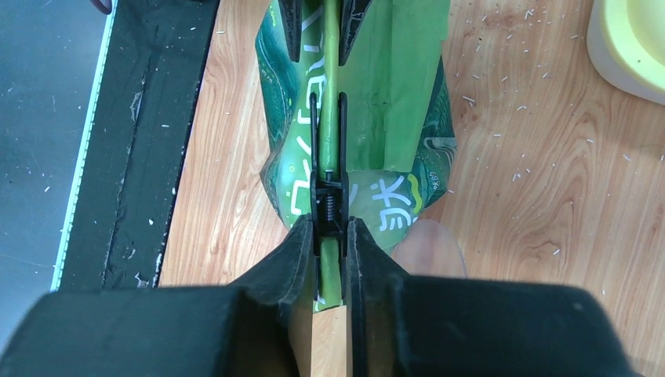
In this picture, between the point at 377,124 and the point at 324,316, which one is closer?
the point at 377,124

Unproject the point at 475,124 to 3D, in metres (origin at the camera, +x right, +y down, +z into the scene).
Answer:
(0.135, -0.057, 0.308)

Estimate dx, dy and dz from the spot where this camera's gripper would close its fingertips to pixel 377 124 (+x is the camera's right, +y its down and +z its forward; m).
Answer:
(0.033, -0.052, 0.037)

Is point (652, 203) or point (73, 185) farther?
point (73, 185)

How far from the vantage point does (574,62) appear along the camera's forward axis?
0.963 feet

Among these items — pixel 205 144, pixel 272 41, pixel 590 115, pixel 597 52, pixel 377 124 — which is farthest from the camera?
pixel 205 144

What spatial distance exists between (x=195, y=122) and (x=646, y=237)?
0.435m

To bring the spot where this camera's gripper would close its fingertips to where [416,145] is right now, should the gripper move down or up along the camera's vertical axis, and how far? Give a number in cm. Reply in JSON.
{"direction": "up", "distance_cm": 4.1}

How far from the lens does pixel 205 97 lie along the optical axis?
0.359m

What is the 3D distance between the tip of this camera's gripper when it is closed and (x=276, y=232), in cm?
20.2

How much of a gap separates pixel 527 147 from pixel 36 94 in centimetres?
53.7

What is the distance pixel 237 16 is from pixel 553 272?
1.295 feet

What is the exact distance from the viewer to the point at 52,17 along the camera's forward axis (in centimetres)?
39.0

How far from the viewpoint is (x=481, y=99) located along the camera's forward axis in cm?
30.8

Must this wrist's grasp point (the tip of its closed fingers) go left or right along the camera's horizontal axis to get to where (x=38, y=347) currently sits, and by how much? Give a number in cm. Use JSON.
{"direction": "left", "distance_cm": 2.1}

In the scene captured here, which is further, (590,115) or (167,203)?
(167,203)

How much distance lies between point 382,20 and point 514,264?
244mm

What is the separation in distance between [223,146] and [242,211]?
71 mm

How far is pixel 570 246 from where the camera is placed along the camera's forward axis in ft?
0.961

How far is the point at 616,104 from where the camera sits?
287mm

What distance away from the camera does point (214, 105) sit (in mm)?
356

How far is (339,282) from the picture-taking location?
141 millimetres

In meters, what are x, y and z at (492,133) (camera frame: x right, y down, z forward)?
(0.149, -0.049, 0.306)

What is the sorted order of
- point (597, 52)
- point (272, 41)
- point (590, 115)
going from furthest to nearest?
point (590, 115) > point (597, 52) > point (272, 41)

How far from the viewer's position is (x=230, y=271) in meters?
0.352

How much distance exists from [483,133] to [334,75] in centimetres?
21.0

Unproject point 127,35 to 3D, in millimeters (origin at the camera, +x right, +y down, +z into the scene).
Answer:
(-224, -167, 370)
